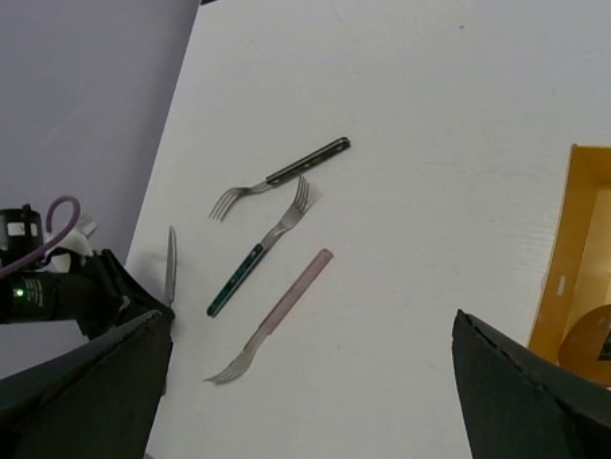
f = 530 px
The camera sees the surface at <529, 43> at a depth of 46.2 cm.
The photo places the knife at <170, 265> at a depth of 74.4 cm.
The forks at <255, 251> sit 61.8 cm from the camera.
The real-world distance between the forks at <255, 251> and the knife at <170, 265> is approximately 18.3 cm.
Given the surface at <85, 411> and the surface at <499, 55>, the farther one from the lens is the surface at <499, 55>.
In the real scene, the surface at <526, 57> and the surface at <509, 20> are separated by 4.6 cm, point to point.
